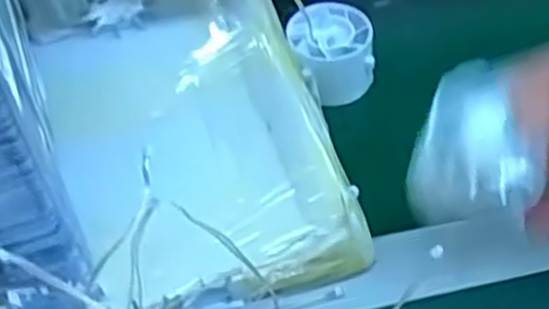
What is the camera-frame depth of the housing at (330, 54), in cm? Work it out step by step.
Opposite edges: (330, 2), (330, 107)
Real span across the line of sight ≈ 6.2 cm
Span in pixels = 107 - 2 = 105 px
Focal length ≈ 750 px
Distance = focal length * real span / span in pixels = 750 * 6.2 / 105 = 44.3 cm
